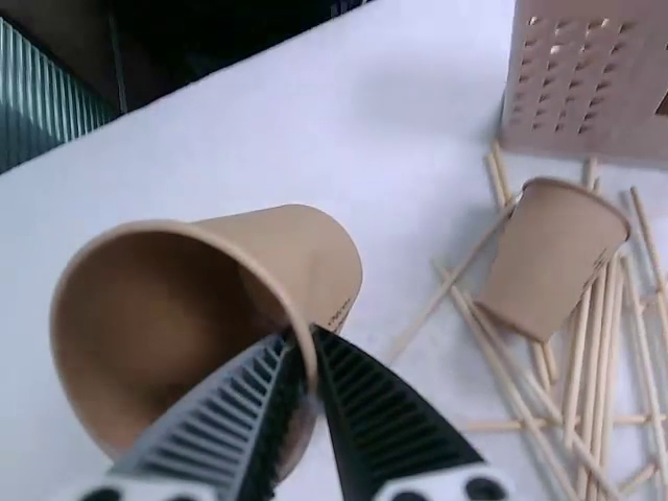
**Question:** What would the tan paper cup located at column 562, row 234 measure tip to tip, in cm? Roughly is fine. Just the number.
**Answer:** 9

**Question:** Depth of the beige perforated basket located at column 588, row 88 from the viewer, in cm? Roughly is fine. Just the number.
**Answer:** 29

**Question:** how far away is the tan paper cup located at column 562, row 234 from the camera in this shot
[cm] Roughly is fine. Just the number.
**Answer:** 27

